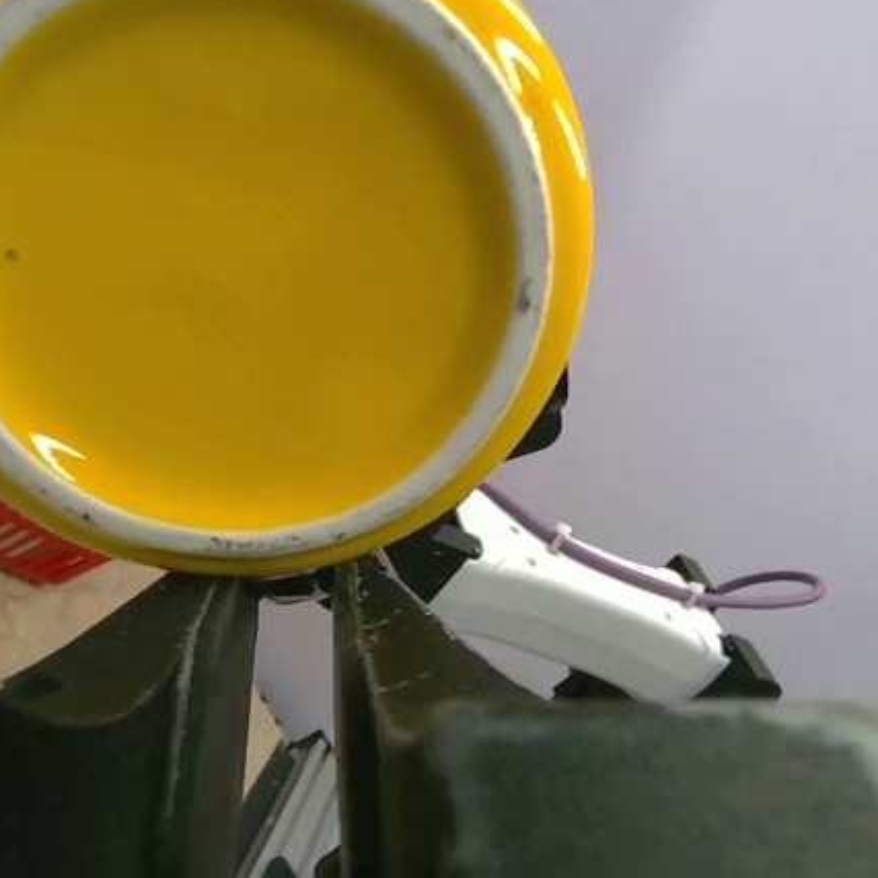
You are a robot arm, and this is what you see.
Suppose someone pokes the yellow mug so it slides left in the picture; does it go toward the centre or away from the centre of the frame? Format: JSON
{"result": "away from the centre"}
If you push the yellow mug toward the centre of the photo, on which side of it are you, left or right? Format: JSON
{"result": "left"}
